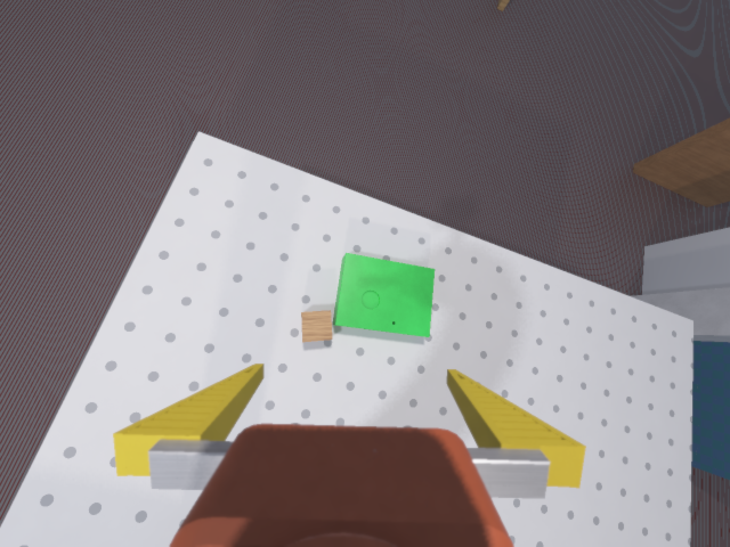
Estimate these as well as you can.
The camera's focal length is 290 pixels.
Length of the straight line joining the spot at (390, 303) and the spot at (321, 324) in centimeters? 11
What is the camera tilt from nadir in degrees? 16
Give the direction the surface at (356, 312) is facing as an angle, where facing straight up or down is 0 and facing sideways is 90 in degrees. 0
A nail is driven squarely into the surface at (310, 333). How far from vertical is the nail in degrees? 0
